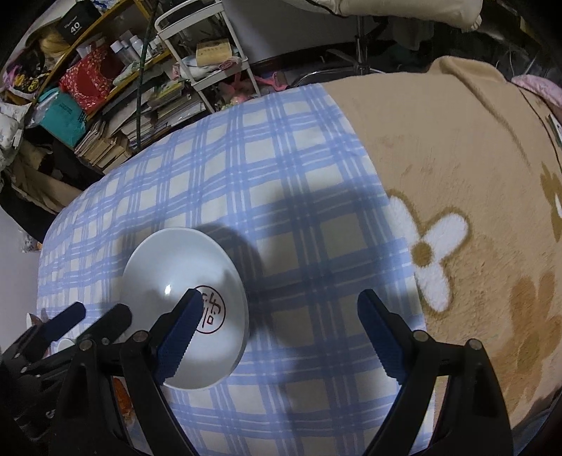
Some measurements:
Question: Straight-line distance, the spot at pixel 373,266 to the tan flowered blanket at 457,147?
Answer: Approximately 16.1cm.

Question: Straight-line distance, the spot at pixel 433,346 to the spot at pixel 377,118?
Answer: Approximately 21.3cm.

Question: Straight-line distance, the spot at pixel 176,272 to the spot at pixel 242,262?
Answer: Approximately 5.8cm.

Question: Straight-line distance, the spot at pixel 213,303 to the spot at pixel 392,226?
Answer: Approximately 15.0cm.

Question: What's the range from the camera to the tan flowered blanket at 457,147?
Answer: Depth: 15.3cm.

